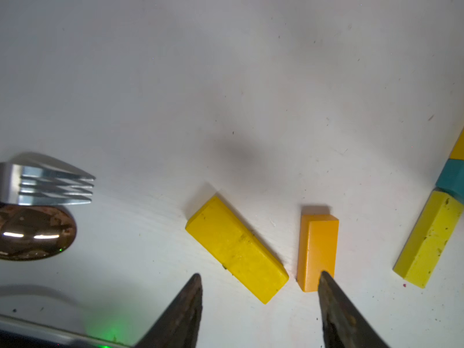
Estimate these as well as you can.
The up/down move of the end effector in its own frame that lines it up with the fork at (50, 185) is 2.1 cm up.
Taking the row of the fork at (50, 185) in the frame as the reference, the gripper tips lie below it.
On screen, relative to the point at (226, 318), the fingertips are higher.
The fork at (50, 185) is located 15.0 cm from the end effector's fingertips.
